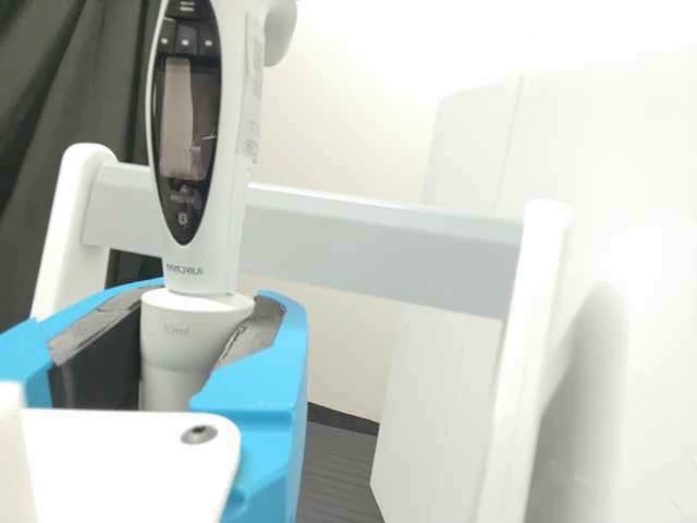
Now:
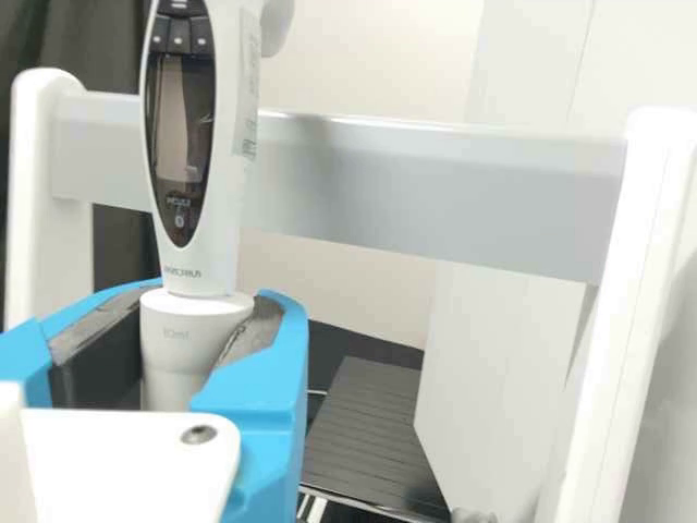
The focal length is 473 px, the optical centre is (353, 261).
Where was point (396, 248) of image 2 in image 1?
[362, 293]
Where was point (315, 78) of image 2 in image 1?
[293, 163]
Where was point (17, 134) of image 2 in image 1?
[60, 192]
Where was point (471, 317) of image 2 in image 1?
[424, 373]
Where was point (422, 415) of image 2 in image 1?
[376, 475]
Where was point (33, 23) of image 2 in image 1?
[36, 97]
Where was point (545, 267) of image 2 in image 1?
[470, 309]
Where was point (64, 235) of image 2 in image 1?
[85, 276]
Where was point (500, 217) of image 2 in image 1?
[438, 271]
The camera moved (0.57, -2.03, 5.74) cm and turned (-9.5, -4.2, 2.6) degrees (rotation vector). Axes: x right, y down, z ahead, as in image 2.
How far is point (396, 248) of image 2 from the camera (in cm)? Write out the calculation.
Match in image 1: (362, 293)
Lens distortion: small
Without the rotation = (362, 293) rotated by (9.5, 4.2, -2.6) degrees = (397, 213)
Disparity in y = 213 − 248 = -35 px
Pixels from centre = 213 − 261 = -48 px
Depth = (focal length × move down − pixels from centre × move ahead) ÷ disparity = (473 × (-2.03) − (-48) × 5.74) ÷ (-35) = (-960.19 − (-275.52)) ÷ (-35) = -684.67 ÷ (-35) = 19.6 cm
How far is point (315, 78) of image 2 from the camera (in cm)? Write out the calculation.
Match in image 1: (293, 163)
Lens distortion: small
Without the rotation = (293, 163) rotated by (9.5, 4.2, -2.6) degrees = (320, 81)
Disparity in x = 320 − 315 = 5 px, too small to triangulate
Depth by eye ≈ 97.8 cm
